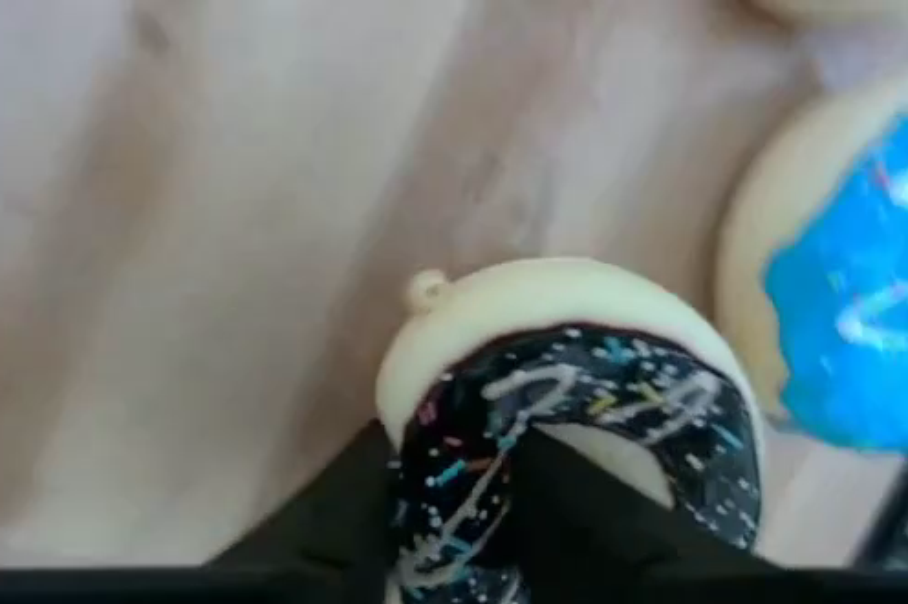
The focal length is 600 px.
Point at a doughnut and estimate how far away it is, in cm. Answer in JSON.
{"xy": [843, 295], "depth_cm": 11.4}
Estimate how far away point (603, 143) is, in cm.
12.2
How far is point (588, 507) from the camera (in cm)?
7.1
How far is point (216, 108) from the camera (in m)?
0.097
